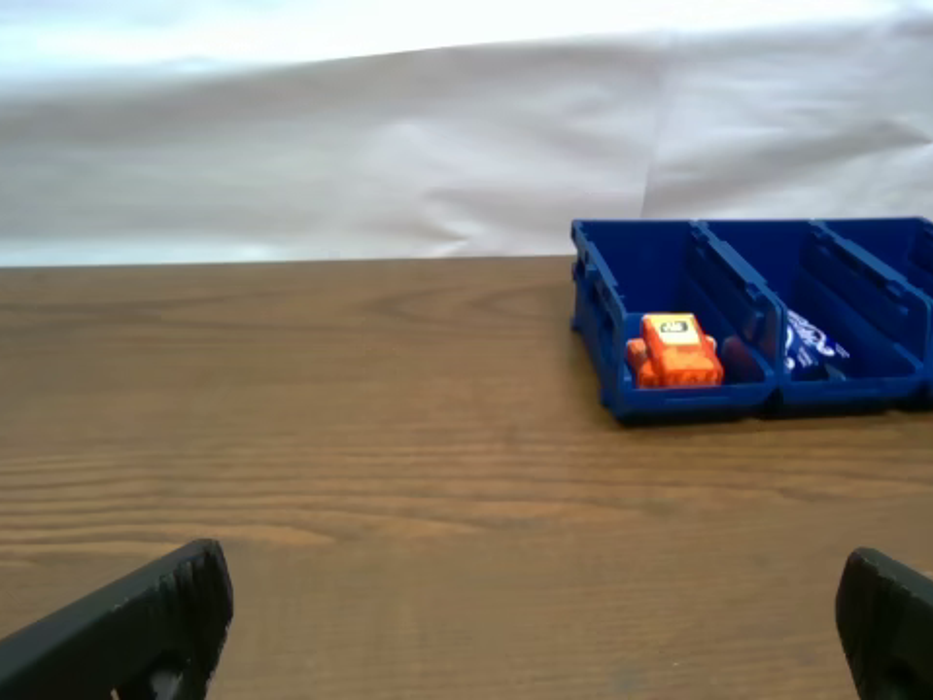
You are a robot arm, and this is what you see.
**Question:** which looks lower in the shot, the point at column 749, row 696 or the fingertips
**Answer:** The point at column 749, row 696

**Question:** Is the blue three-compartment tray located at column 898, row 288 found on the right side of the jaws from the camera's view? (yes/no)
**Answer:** Yes

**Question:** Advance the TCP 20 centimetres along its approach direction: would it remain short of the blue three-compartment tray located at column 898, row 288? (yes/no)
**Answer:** Yes

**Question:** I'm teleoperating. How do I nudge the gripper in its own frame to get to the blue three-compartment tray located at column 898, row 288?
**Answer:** Right 22.3 centimetres, down 7.0 centimetres, forward 32.3 centimetres

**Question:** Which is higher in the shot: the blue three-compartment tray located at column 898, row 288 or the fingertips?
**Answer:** The blue three-compartment tray located at column 898, row 288

